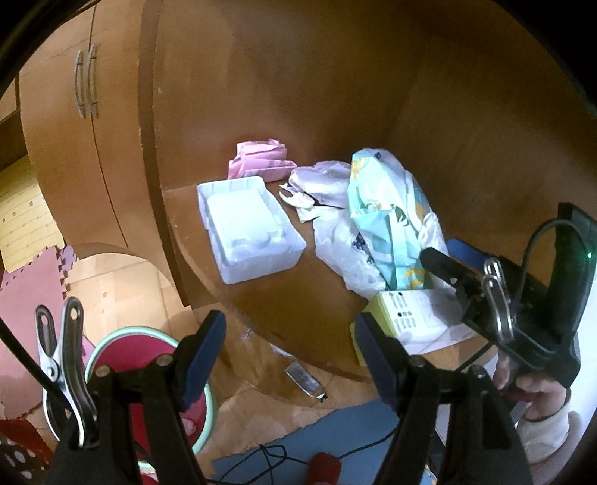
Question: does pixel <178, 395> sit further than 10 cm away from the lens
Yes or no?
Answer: No

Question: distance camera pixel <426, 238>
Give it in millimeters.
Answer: 172 mm

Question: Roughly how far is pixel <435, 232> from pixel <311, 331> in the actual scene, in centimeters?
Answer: 14.0 cm

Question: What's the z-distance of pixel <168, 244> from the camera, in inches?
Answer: 13.6 in

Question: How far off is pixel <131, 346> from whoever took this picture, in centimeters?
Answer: 33.5 cm

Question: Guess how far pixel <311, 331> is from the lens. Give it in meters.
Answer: 0.186 m

